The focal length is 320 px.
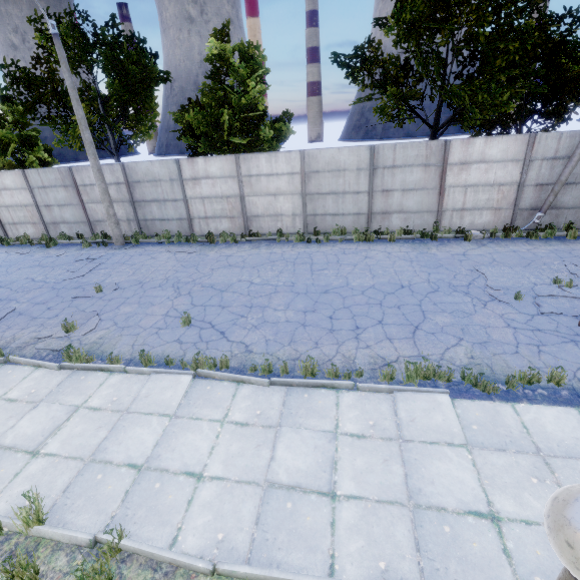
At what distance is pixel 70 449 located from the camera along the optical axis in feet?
17.9

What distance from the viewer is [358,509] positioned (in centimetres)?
441

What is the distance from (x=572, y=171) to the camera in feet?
39.8

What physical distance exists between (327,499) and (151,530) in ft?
7.80

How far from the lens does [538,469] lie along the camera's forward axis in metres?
4.76

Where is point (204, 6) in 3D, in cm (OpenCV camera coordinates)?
(-2009, -6665, 7276)

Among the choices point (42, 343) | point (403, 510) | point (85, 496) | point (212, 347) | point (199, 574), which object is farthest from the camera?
point (42, 343)

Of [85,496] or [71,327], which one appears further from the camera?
[71,327]

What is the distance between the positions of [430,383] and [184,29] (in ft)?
320

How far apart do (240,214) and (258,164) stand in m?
2.50

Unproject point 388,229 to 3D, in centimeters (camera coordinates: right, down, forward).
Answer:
(421, -261, 1389)

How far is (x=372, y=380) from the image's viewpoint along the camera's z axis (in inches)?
256

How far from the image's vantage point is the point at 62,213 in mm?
16793

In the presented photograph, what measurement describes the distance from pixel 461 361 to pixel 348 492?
3.80 meters

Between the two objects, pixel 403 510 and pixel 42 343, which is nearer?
pixel 403 510

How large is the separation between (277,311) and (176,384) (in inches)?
136

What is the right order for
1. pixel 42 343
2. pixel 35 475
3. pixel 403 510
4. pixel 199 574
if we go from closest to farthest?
pixel 199 574 < pixel 403 510 < pixel 35 475 < pixel 42 343

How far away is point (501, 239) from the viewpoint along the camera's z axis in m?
12.9

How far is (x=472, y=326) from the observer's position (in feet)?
26.0

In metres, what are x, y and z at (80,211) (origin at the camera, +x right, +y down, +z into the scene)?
(-11.12, -4.16, 16.57)

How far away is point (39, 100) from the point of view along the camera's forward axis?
14.8 meters

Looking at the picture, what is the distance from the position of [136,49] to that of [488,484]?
2366cm

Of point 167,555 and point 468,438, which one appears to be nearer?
point 167,555
